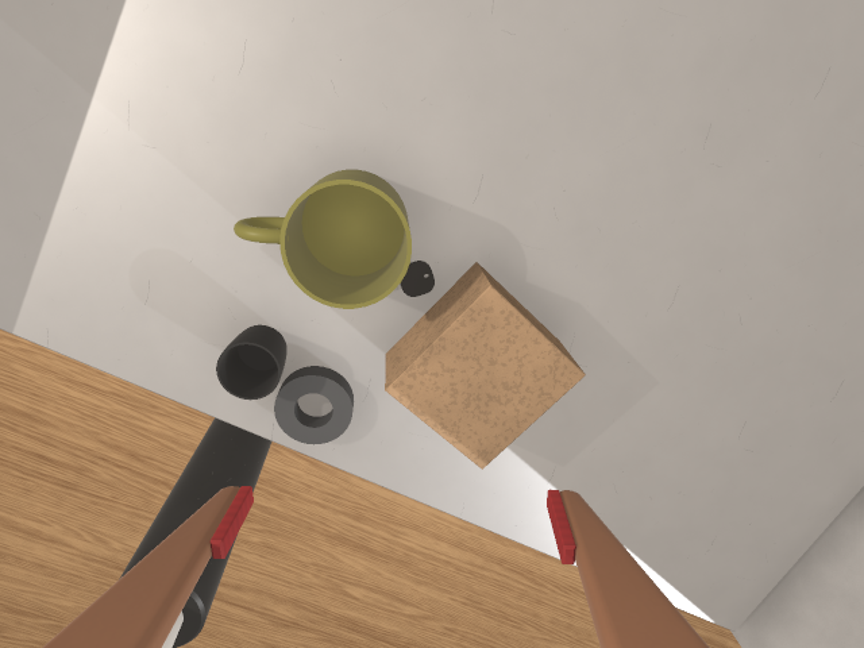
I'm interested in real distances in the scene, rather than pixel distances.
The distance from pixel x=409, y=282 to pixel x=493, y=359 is 9.7 cm.
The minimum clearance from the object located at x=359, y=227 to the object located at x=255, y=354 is 6.2 cm.
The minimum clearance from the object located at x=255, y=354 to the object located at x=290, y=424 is 1.0 cm.
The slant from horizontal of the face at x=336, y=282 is 90 deg.
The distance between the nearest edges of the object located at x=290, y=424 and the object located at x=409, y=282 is 7.6 cm.
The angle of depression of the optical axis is 70 deg.
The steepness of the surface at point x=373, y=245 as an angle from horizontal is 0 deg.
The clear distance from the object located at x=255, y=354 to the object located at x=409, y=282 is 8.3 cm.
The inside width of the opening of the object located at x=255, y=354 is 4.4 cm.
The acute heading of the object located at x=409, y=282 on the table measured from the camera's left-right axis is 18 deg.
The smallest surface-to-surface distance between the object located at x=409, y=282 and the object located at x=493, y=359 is 1.1 cm.
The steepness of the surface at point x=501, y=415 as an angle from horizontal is 0 deg.
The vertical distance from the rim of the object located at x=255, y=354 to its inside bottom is 4.5 cm.
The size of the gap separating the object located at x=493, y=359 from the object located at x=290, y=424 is 4.1 cm.
